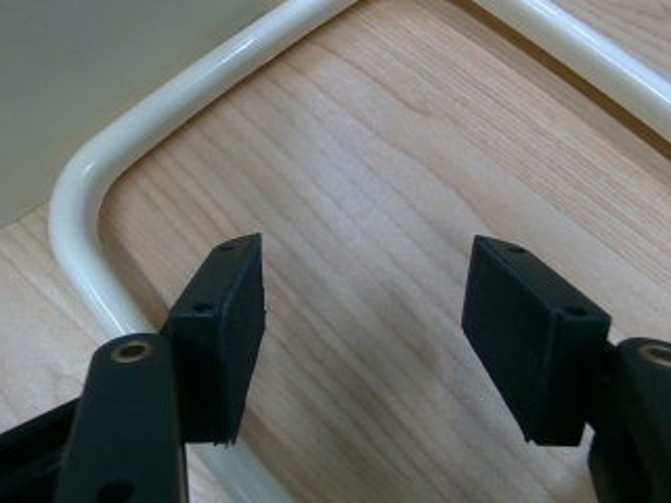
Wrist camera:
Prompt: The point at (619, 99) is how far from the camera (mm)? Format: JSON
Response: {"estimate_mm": 141}

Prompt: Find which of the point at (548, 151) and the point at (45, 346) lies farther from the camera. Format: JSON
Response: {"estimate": "point at (548, 151)"}

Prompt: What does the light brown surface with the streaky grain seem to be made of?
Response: It seems to be wood or a wood-look laminate.

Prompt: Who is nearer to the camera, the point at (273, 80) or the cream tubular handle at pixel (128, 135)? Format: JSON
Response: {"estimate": "cream tubular handle at pixel (128, 135)"}

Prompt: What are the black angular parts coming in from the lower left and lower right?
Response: They are the fingers of a gripper.

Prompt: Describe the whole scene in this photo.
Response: A glossy, cream-white bent tube runs across a light surface with a wood-grain pattern. Two black gripper fingers reach in from the bottom left and bottom right, with an open gap between them. A plain pale surface fills the upper left corner.

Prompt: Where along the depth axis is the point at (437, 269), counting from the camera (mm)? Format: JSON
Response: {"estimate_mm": 128}

